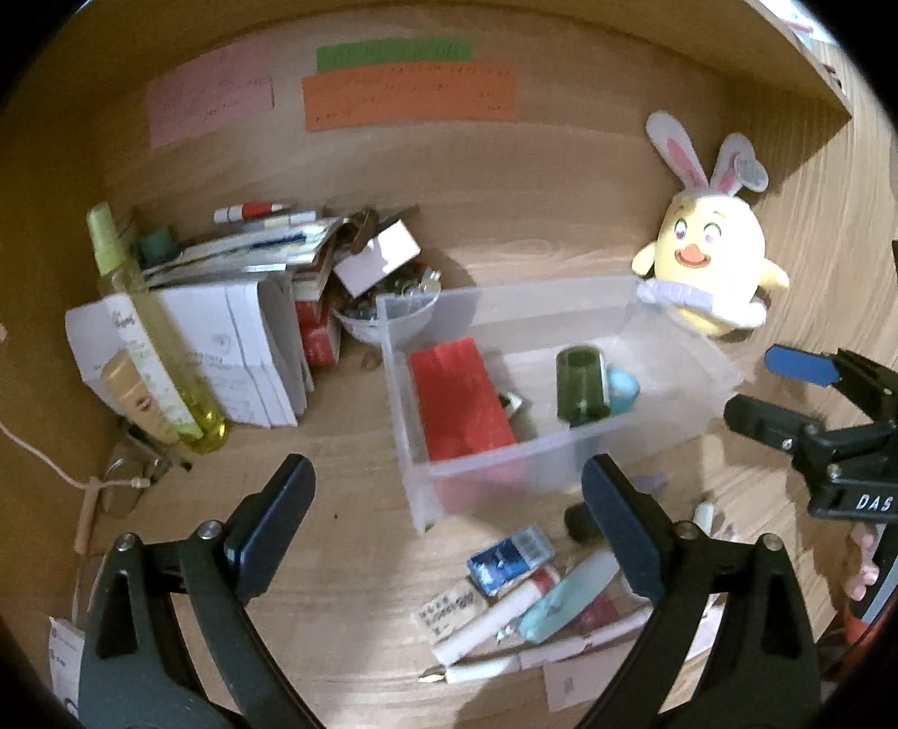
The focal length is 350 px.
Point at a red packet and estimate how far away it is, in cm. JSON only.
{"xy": [461, 393], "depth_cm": 24.7}
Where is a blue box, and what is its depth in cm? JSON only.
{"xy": [508, 558], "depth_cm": 18.0}
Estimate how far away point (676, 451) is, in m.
0.236
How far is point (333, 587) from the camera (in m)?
0.170
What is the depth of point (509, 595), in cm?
15.9
